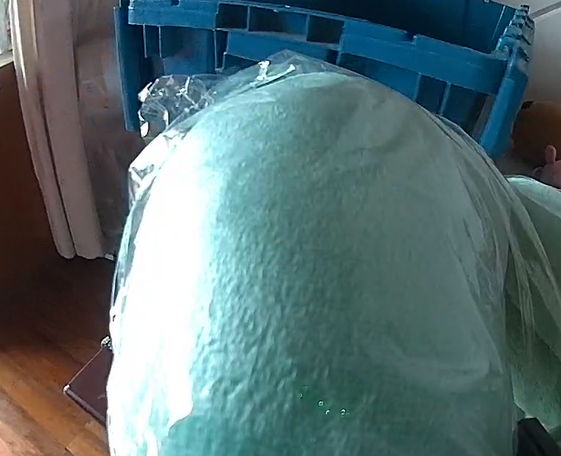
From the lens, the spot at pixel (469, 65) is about 0.31 metres away.
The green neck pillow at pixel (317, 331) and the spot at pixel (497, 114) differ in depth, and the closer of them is the green neck pillow at pixel (317, 331).
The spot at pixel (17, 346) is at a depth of 1.31 metres.
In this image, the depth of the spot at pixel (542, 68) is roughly 0.85 metres.
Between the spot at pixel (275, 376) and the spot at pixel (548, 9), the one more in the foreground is the spot at pixel (275, 376).
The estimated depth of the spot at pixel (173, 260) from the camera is 0.09 metres.
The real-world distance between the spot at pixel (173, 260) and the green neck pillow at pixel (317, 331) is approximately 0.04 metres.
